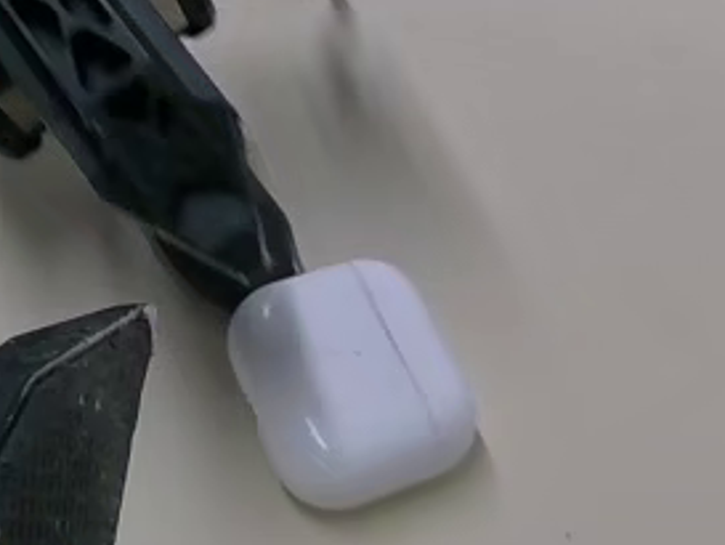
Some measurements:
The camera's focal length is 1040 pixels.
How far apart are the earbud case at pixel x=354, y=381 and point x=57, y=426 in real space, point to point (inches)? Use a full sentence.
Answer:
A string stretched from the earbud case at pixel x=354, y=381 to point x=57, y=426 would measure 5.9 inches.
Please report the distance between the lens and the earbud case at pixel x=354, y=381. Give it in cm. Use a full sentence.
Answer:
From where the picture was taken, the earbud case at pixel x=354, y=381 is about 23.0 centimetres away.
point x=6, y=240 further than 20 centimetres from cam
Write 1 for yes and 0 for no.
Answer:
1
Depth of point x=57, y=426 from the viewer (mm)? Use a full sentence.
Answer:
The estimated depth of point x=57, y=426 from the camera is 81 millimetres.
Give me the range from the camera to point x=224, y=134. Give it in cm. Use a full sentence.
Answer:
The distance from the camera to point x=224, y=134 is 19.3 centimetres.
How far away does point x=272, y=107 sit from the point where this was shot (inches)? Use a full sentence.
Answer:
Point x=272, y=107 is at a depth of 11.9 inches.
